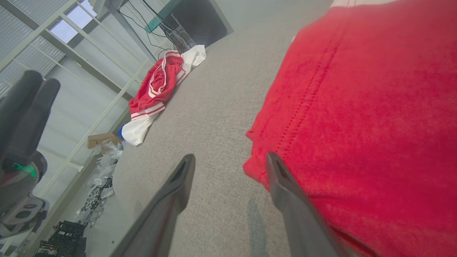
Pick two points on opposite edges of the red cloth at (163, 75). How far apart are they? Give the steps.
Physical size ≈ 17.4 cm
Edge pixels: (139, 114), (178, 53)
Apparent size = √((178 - 139)² + (114 - 53)²) = 72 px
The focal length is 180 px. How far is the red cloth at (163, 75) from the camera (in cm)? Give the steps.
Depth = focal length × physical size / apparent size = 180 × 17.4 / 72 = 43.5 cm
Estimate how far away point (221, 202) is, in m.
0.157
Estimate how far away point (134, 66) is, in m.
2.187
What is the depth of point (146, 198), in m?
0.250
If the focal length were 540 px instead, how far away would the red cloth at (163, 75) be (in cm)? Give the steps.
Depth = focal length × physical size / apparent size = 540 × 17.4 / 72 = 130.5 cm
